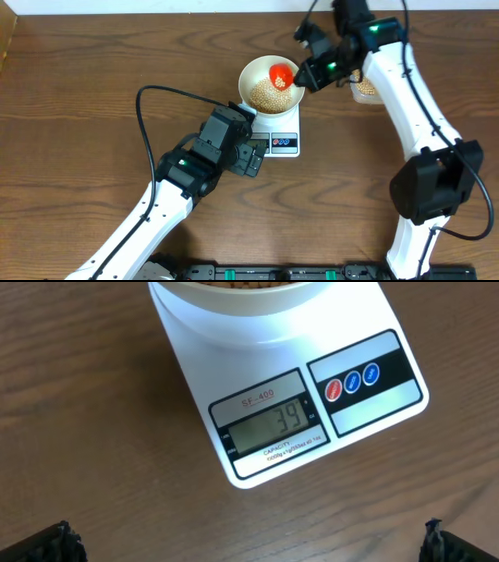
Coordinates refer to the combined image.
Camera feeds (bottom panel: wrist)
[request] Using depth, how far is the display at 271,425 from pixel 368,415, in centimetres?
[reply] 6.8 cm
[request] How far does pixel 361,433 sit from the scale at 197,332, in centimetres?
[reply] 13.1 cm
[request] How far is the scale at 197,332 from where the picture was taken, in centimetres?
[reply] 23.7 cm
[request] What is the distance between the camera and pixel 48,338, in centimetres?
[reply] 26.7 cm
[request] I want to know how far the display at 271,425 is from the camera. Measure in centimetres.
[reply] 24.0 cm
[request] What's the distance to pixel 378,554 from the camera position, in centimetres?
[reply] 24.5 cm
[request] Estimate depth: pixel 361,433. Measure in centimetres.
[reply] 24.3 cm
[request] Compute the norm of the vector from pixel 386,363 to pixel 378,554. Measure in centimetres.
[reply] 13.3 cm
